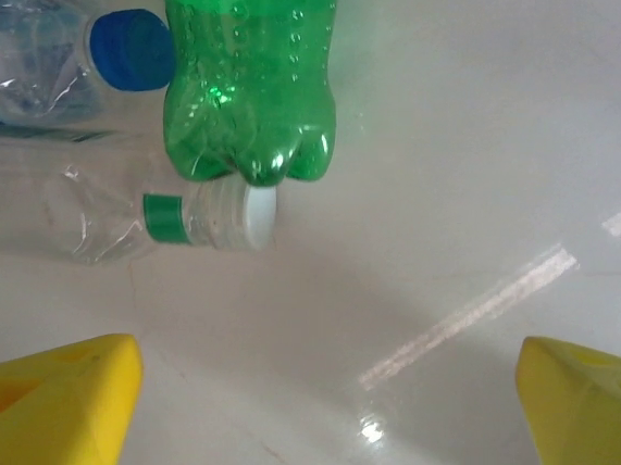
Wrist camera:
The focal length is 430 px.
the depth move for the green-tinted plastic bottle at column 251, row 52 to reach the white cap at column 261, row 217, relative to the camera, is farther
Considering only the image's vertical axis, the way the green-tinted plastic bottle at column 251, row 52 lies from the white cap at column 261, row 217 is up.
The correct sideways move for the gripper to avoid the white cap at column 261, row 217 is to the right.
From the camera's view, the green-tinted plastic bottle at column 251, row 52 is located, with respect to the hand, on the left.
